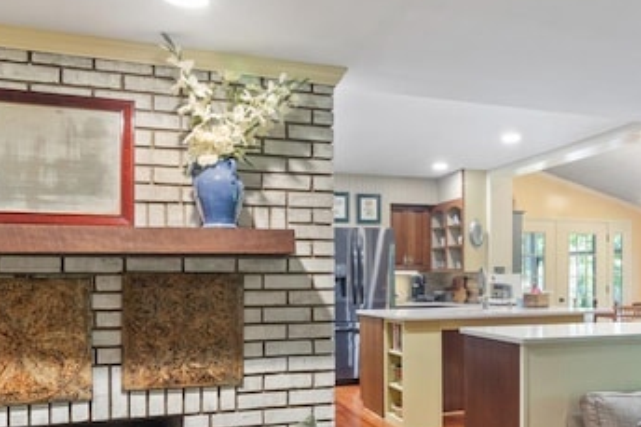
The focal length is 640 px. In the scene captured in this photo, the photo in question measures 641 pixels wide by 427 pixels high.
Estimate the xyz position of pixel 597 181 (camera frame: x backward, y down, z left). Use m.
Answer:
(-8.76, -0.45, -3.91)

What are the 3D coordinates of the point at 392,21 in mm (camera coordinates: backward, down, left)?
(-2257, -653, -254)

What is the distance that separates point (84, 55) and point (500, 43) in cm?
152

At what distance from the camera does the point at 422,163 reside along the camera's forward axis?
679 centimetres

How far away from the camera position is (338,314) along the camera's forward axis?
20.9ft

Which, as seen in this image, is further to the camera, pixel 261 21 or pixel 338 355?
pixel 338 355

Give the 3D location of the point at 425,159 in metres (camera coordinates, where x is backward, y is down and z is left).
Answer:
(-6.55, -0.54, -1.09)

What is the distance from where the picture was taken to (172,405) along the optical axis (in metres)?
2.39

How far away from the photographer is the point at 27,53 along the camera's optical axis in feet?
8.03

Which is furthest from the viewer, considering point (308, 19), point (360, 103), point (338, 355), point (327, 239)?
point (338, 355)

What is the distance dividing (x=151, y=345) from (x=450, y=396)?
3228 mm

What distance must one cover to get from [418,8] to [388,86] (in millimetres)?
936

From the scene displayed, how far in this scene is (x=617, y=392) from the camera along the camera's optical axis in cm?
288

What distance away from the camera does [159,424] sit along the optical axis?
9.04 feet

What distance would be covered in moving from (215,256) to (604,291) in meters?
7.96

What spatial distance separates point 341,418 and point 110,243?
10.9 ft

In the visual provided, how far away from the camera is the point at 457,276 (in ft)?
24.7

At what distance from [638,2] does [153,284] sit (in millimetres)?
1901

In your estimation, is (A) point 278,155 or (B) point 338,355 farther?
(B) point 338,355

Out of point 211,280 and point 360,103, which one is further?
point 360,103

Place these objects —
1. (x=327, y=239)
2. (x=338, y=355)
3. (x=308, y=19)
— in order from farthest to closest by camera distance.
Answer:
(x=338, y=355), (x=327, y=239), (x=308, y=19)

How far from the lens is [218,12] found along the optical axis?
7.31ft

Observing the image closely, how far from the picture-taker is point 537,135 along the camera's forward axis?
5.13 meters
